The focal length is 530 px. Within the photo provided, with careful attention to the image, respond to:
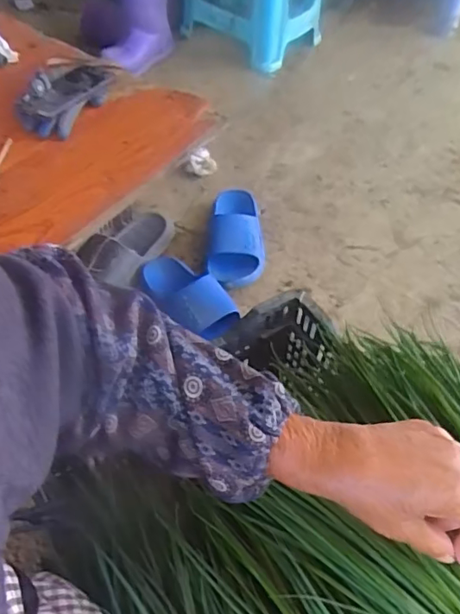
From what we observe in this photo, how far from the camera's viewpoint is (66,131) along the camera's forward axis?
0.845m

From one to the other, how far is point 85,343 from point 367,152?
1094 mm

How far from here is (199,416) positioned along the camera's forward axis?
12.57 inches

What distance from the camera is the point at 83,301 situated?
32.3cm

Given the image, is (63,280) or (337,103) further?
(337,103)

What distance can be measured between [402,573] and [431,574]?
0.018 metres

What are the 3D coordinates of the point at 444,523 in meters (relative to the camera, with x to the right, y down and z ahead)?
(0.145, 0.147, 0.351)

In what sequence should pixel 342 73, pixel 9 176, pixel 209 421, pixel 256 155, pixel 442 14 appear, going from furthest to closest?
pixel 442 14, pixel 342 73, pixel 256 155, pixel 9 176, pixel 209 421

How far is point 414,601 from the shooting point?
338mm

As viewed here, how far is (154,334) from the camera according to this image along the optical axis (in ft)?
1.100

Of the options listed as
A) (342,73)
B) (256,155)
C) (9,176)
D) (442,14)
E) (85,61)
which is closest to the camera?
(9,176)

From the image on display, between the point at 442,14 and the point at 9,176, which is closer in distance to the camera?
the point at 9,176

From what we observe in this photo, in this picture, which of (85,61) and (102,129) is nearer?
(102,129)

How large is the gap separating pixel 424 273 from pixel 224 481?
82.0 cm

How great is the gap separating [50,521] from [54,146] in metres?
0.603

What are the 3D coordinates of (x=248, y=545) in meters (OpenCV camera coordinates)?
(0.015, 0.183, 0.390)

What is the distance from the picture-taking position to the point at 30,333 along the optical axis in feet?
0.907

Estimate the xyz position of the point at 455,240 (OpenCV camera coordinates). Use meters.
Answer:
(0.437, -0.123, 1.095)

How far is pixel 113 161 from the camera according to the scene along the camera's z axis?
82.0 cm

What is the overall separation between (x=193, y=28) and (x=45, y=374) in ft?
4.825

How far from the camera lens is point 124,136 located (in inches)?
33.46

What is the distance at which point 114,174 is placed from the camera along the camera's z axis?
81.1 cm

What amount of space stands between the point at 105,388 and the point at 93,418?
2.3cm
